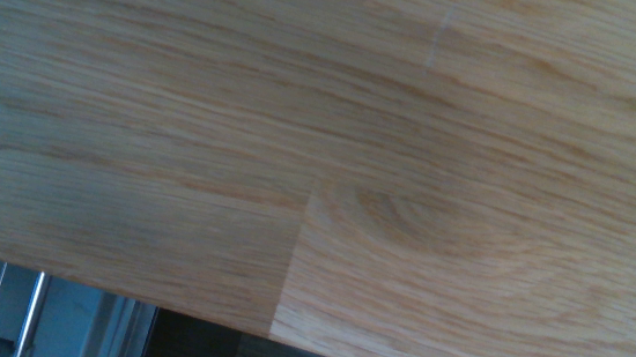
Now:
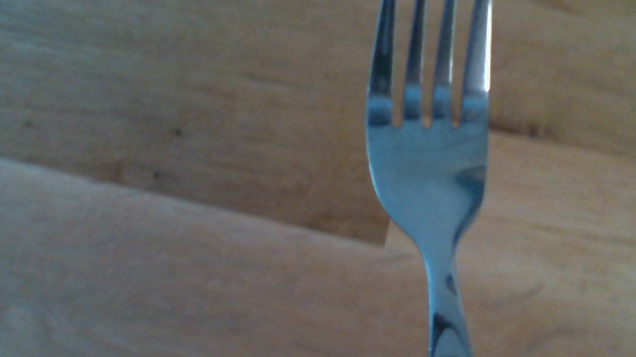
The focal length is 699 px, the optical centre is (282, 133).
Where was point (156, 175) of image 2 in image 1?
out of view
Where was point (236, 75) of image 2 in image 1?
out of view
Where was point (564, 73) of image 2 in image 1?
out of view
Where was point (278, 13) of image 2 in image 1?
out of view
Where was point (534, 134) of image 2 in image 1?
out of view
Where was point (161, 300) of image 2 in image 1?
out of view
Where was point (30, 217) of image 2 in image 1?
out of view
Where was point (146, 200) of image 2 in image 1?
out of view
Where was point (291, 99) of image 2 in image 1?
out of view
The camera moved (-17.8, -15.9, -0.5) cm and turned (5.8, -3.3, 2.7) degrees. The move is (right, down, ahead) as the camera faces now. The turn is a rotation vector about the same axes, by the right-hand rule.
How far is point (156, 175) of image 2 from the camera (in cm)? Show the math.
Same point in image 1: out of view, so can't triangulate
Estimated depth: about 24.8 cm
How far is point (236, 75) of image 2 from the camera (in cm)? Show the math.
Same point in image 1: out of view, so can't triangulate
Estimated depth: about 25.1 cm
